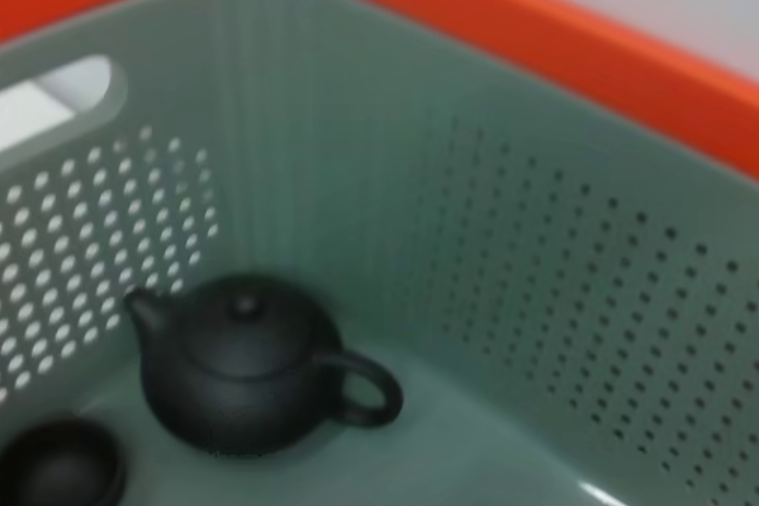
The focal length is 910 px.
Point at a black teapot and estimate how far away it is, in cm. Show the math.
Pixel: (247, 362)
Opposite edges: (141, 379), (349, 351)
Apparent size = √((349 − 141)² + (379 − 351)²) = 210 px
Physical size ≈ 8.4 cm
Depth = focal length × physical size ÷ apparent size = 910 × 8.4 ÷ 210 = 36.4 cm
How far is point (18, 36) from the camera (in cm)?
27.8
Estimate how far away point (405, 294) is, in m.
0.385
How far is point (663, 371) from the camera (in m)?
0.321
